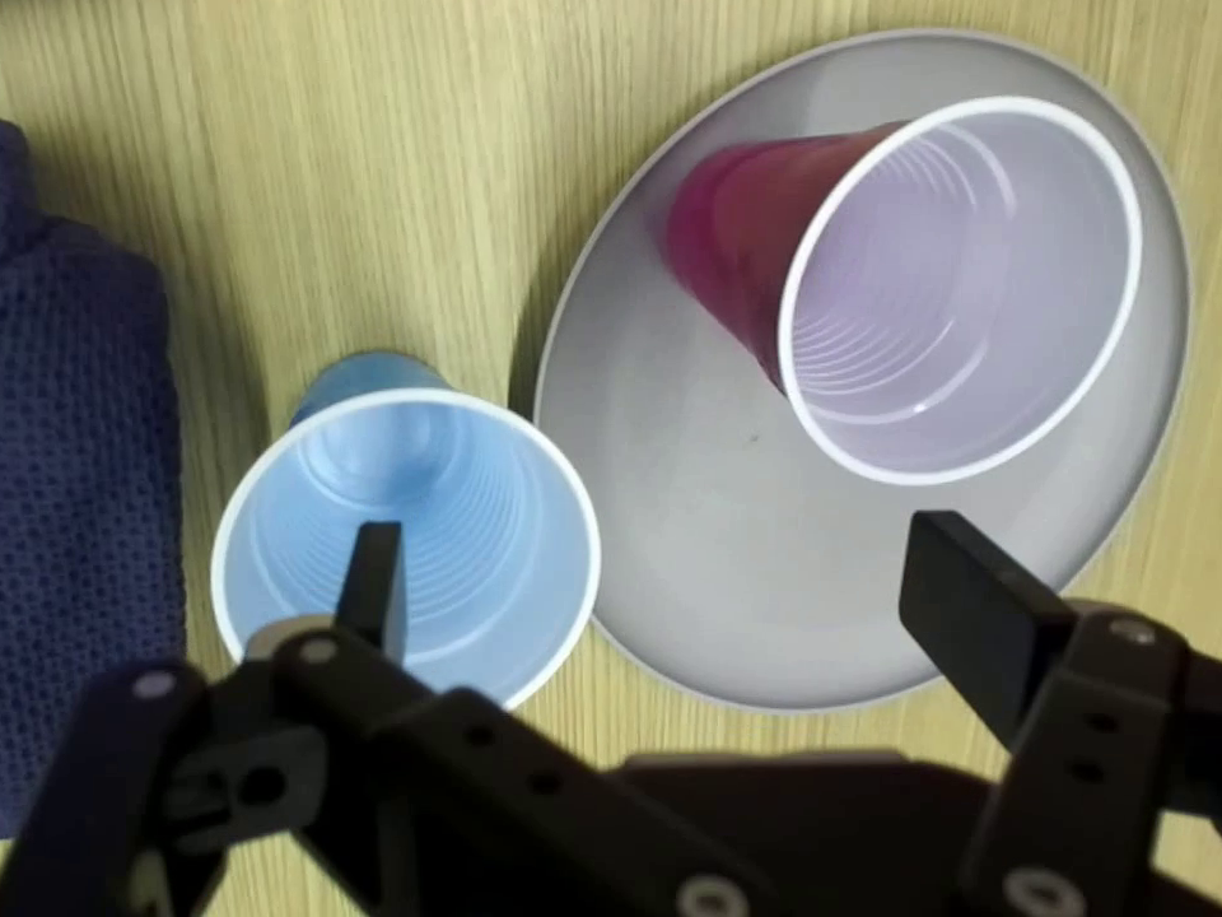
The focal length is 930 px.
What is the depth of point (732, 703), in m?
0.389
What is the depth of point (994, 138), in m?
0.220
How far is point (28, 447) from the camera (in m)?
0.241
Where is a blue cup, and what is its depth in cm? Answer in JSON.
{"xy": [401, 450], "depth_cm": 33.1}
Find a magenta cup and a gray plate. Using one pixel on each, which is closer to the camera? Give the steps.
Magenta cup: at (905, 252), depth ≈ 28.8 cm
Gray plate: at (752, 536), depth ≈ 37.3 cm
Comparison: 28.8 < 37.3
Answer: magenta cup
